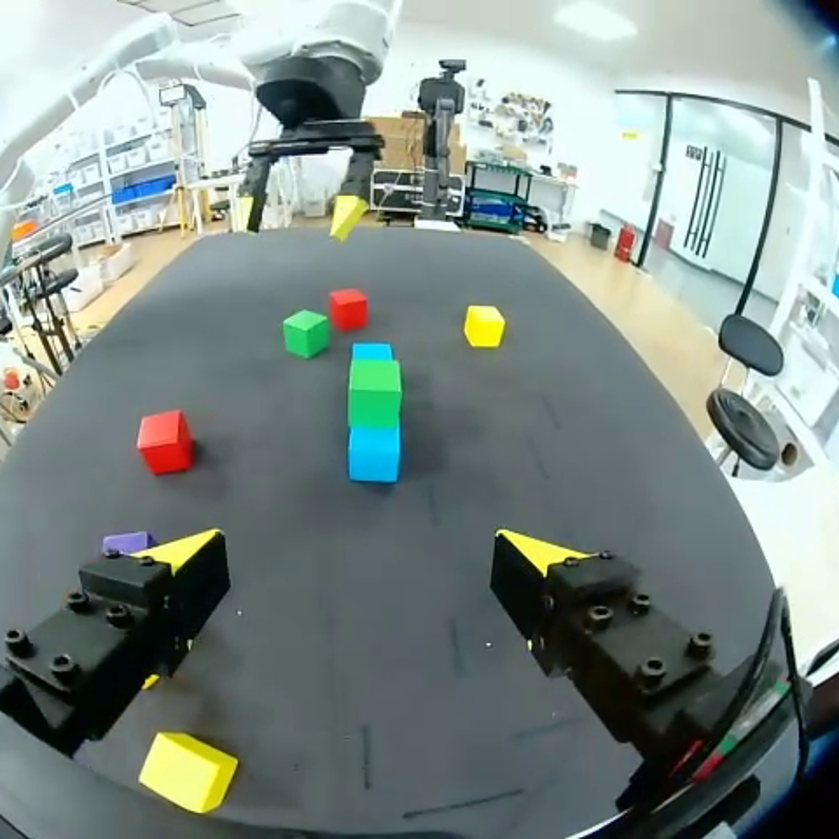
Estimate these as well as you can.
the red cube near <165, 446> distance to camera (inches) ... 8
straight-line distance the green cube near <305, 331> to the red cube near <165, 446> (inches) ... 6
